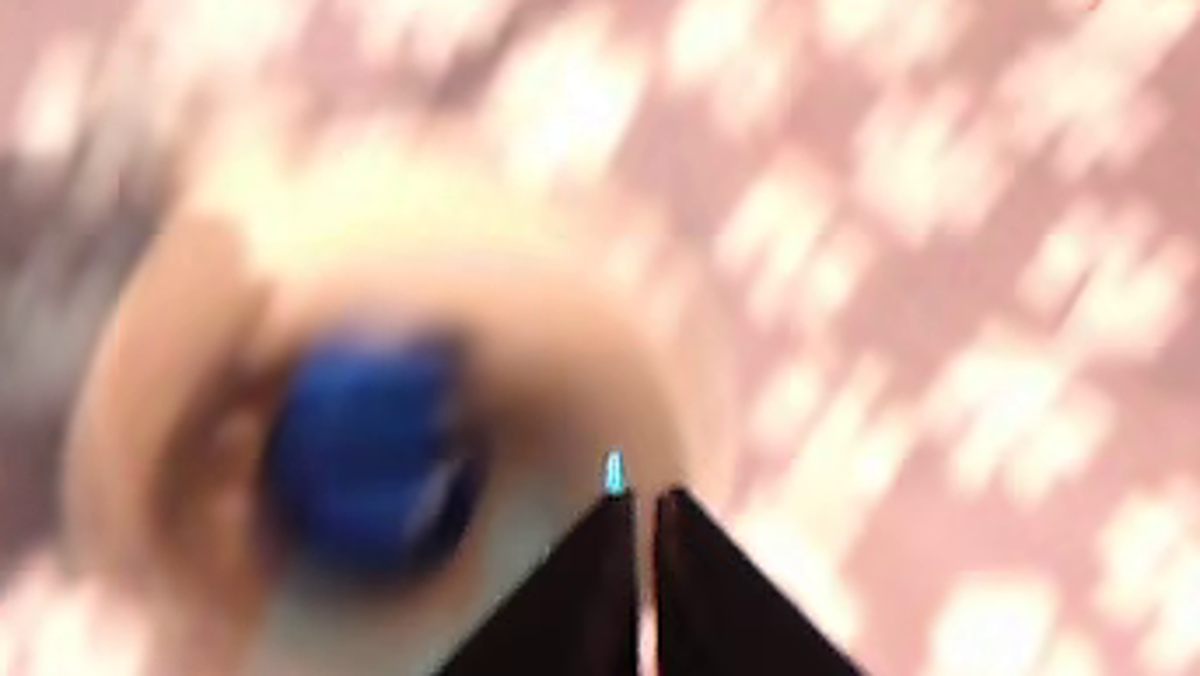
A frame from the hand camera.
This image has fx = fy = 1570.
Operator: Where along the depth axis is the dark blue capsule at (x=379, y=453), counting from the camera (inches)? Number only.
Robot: 9
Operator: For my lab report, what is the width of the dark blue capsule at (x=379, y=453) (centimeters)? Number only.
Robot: 3
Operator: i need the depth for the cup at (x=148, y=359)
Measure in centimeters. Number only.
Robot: 21
